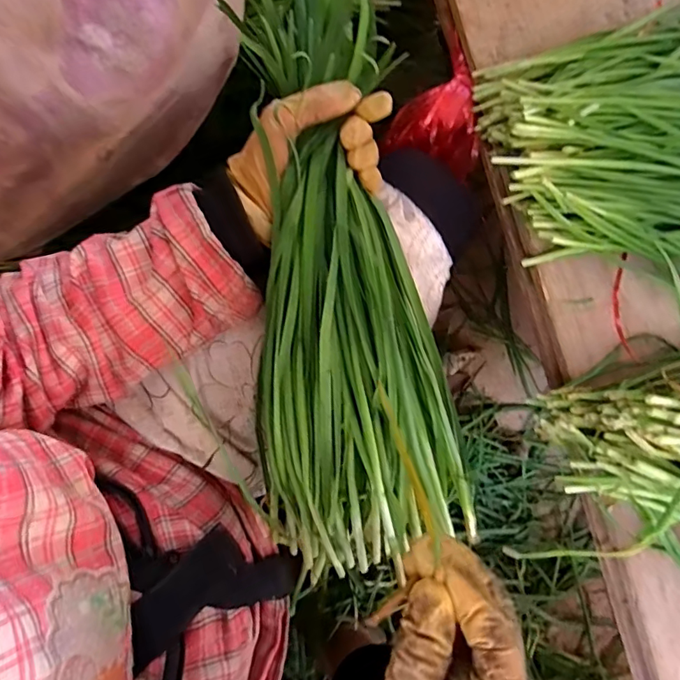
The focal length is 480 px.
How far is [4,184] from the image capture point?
60.1 cm

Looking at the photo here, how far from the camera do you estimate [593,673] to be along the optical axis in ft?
2.25

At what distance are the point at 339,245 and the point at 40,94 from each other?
457 mm

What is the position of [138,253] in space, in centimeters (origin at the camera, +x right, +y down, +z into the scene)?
(-13.1, -5.7, 30.7)

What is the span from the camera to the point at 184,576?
0.32 metres

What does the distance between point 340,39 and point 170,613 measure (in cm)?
37.8

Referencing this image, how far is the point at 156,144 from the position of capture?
609mm

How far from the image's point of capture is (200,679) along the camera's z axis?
1.039 feet

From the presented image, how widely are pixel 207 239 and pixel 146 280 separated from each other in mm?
50

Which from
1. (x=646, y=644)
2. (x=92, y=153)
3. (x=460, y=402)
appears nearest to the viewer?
(x=646, y=644)

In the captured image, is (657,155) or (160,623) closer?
(160,623)

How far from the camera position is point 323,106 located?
0.30m

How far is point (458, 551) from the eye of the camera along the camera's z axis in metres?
0.23

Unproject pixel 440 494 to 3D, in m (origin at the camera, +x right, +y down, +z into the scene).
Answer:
(0.060, 0.092, 0.302)

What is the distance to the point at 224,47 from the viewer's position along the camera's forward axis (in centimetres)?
53.5

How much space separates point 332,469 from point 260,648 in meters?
0.18

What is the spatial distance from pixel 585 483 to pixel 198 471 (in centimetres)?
26.5

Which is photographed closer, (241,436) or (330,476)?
(330,476)

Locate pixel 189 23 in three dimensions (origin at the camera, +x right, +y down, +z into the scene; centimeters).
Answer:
(-16.3, -34.3, 49.6)

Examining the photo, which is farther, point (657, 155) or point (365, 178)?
point (657, 155)

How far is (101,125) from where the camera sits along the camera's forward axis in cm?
55.3

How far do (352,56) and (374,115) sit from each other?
0.04 m

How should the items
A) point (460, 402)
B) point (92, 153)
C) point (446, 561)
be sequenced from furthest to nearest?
point (460, 402), point (92, 153), point (446, 561)
